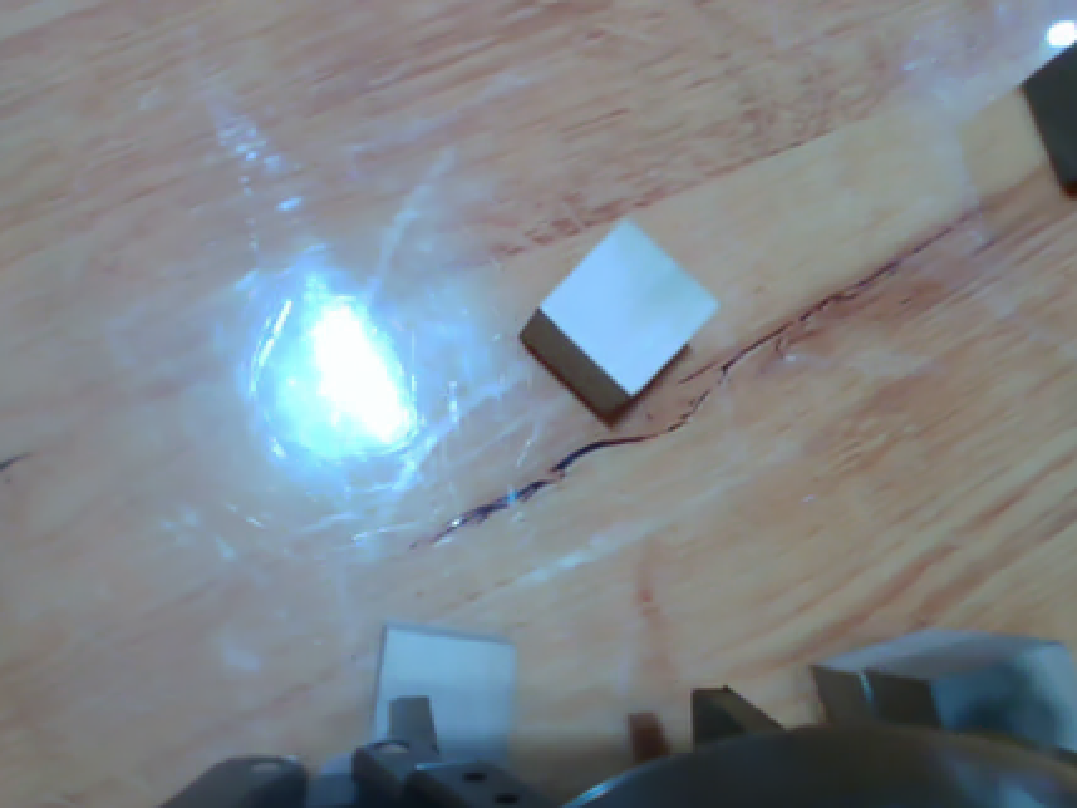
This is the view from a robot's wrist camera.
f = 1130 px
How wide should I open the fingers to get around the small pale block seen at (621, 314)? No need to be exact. The small pale block seen at (621, 314): about 4 cm.
